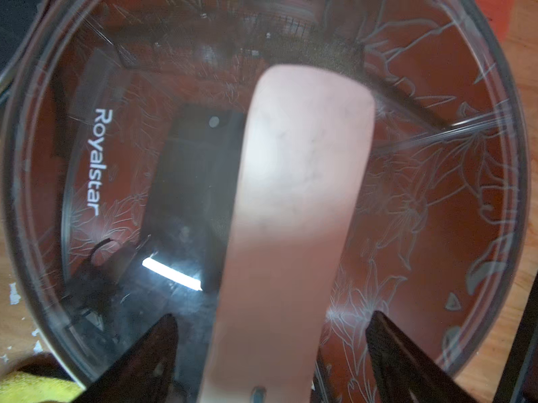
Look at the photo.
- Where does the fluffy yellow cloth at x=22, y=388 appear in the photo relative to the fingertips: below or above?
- below
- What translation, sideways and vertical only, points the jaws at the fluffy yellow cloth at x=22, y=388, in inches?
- 8.8 inches left and 5.7 inches down
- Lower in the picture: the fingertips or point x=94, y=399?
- point x=94, y=399
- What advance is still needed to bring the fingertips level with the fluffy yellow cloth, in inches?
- 1.7 inches
